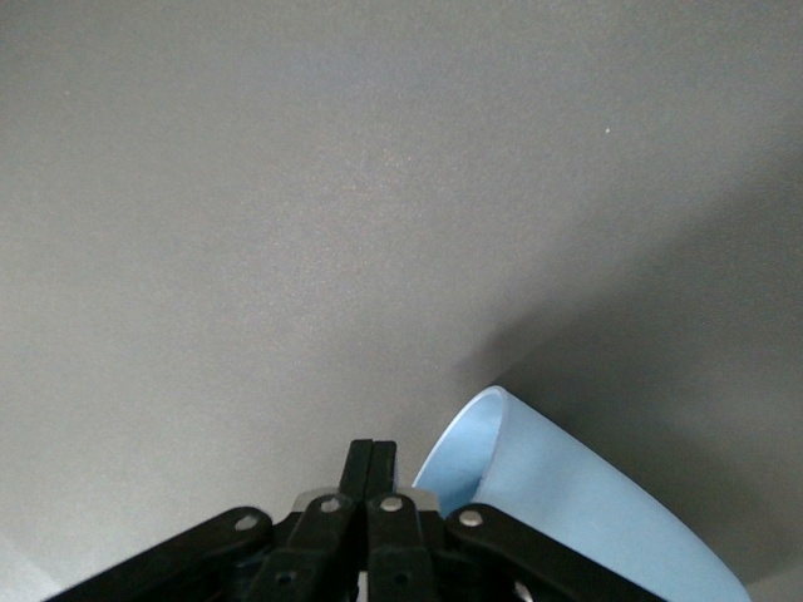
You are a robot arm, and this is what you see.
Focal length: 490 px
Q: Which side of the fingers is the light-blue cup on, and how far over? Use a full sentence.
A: Measured left/right from the fingertips, the light-blue cup sits 3.7 centimeters right.
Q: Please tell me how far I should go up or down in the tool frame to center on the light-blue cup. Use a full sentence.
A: The up/down move of the end effector in its own frame that lines it up with the light-blue cup is 2.1 centimeters up.
